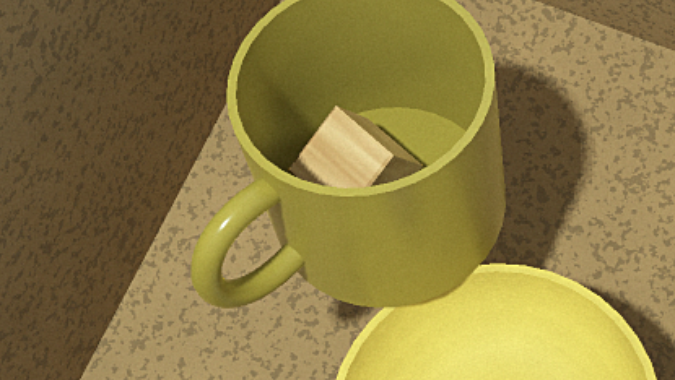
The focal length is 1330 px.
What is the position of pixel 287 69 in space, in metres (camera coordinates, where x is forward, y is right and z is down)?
(0.469, -0.017, -0.042)

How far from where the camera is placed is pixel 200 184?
2.009 feet

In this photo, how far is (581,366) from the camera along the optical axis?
472mm

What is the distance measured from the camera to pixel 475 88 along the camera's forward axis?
46.2cm

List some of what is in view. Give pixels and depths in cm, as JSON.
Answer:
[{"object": "block", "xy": [352, 155], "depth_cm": 46.1}, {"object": "bowl", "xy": [519, 374], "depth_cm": 48.0}, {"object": "mug", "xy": [404, 91], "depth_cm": 50.1}]

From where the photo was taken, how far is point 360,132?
461 millimetres

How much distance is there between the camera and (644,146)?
0.581m

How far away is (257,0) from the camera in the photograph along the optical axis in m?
0.613

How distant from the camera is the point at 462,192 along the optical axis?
1.402 ft

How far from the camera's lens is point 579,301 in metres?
0.465
